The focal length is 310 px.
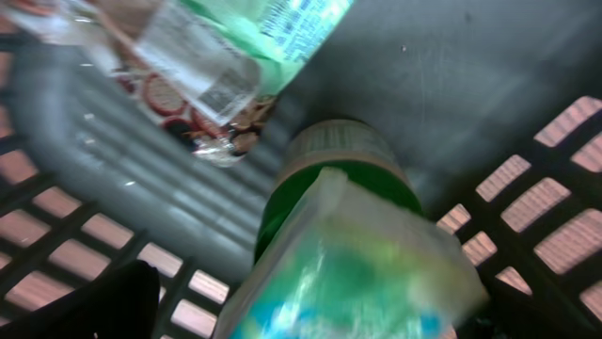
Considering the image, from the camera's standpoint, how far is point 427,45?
15.2 centimetres

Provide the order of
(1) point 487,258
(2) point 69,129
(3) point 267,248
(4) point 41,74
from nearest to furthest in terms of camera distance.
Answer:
(3) point 267,248 < (1) point 487,258 < (4) point 41,74 < (2) point 69,129

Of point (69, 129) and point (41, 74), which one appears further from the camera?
point (69, 129)

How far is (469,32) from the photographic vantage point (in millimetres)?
148

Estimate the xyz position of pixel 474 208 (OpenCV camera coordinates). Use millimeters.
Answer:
(89, 20, 156)

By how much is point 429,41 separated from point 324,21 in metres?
0.073

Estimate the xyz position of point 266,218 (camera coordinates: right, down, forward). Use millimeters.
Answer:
(-13, 17, 109)

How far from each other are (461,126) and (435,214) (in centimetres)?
5.2

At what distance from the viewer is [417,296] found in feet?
0.245

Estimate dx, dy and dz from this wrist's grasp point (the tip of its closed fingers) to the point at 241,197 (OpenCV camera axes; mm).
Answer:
(-38, -16, 103)

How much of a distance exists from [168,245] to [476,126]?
201 millimetres

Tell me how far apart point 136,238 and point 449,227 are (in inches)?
7.33

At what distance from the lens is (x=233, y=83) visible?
134 mm

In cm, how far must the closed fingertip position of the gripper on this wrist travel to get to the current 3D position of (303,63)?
7.8

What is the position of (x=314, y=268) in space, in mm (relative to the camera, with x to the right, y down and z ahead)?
(3, 23, 71)

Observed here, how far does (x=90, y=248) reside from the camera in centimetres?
17.2

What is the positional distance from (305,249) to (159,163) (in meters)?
0.152

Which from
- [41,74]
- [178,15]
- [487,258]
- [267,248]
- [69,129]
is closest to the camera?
[267,248]

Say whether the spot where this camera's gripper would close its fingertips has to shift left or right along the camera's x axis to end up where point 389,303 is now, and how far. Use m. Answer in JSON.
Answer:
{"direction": "right", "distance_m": 0.022}

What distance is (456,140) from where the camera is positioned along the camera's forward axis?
0.558ft

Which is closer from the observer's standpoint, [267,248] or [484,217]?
[267,248]

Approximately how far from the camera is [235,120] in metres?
0.149

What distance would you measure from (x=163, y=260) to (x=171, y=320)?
0.125ft

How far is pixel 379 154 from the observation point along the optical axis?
0.128 metres

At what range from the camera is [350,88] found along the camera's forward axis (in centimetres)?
16.4

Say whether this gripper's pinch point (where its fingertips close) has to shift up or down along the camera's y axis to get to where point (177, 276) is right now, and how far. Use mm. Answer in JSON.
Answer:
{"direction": "down", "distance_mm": 33}
